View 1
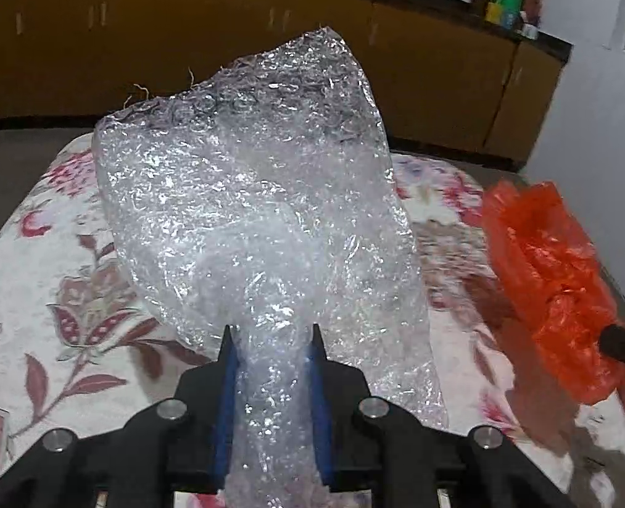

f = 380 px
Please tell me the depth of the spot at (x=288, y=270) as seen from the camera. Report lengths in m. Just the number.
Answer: 0.124
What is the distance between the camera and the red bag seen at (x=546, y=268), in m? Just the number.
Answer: 0.223
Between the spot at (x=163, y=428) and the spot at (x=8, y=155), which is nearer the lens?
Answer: spot at (x=163, y=428)
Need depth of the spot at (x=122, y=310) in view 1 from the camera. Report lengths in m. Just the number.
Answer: 0.230
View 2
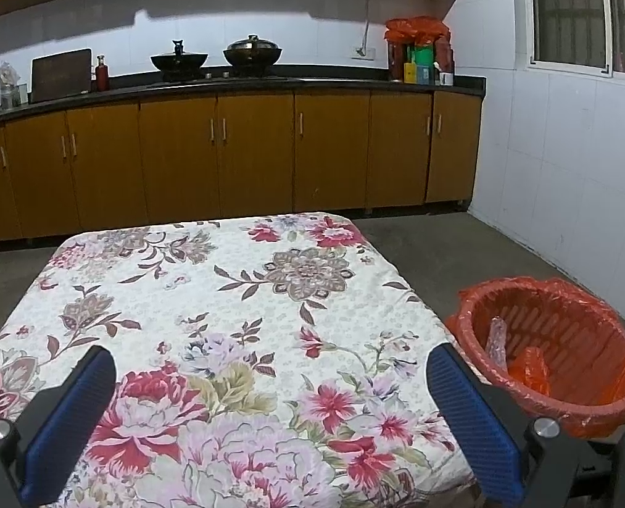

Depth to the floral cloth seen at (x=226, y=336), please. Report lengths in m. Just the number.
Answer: 0.398
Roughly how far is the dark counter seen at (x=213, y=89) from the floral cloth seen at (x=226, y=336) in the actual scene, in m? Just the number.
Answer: 1.538
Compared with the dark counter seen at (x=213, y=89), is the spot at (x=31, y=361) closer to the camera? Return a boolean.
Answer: true
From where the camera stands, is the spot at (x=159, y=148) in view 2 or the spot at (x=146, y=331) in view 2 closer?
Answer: spot at (x=146, y=331) in view 2
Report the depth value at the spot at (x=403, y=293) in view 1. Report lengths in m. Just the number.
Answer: 0.141
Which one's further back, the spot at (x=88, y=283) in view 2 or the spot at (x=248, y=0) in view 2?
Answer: spot at (x=248, y=0) in view 2
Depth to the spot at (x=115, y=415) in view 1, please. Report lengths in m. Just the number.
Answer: 0.175
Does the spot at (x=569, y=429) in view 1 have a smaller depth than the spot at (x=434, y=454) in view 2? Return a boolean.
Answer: true
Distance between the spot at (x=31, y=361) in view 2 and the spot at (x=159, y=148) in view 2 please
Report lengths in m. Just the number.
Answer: 1.536
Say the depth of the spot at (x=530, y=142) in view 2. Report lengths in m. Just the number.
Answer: 1.711
